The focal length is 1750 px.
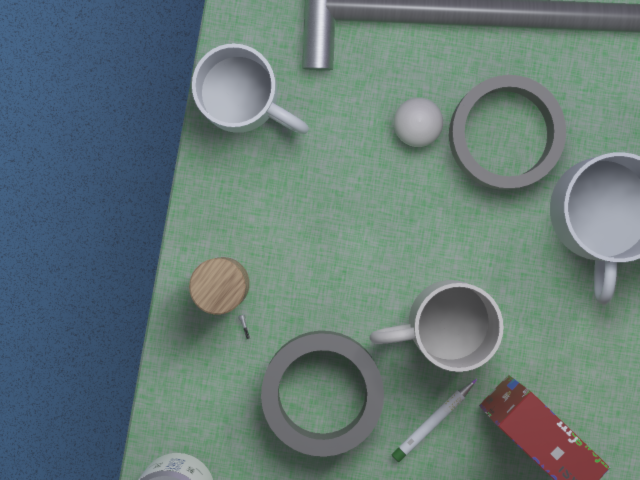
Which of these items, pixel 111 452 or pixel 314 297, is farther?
pixel 111 452

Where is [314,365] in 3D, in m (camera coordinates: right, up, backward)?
(-0.005, -0.110, -1.533)

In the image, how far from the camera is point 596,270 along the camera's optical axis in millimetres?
1507

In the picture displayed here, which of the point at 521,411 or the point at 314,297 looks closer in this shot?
the point at 521,411

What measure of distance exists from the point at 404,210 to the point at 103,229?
803mm

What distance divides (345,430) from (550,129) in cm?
31.3

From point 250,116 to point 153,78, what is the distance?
2.453 ft

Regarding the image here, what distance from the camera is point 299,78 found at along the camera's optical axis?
153.2cm

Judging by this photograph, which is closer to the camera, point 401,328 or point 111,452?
point 401,328

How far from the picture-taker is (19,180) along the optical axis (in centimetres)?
225.3

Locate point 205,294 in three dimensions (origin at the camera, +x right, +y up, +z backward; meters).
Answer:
(-0.094, -0.045, -1.443)

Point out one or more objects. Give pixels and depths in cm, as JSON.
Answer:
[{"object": "box", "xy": [541, 433], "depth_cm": 136.6}, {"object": "pen", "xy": [432, 422], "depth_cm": 152.3}]

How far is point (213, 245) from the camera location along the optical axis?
1.53 metres

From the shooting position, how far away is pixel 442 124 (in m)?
1.50

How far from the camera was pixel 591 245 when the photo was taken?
152.8 centimetres

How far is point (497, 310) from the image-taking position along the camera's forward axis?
4.699 ft

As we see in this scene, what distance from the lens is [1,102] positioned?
225.3 cm

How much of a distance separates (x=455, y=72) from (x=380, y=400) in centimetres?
29.4
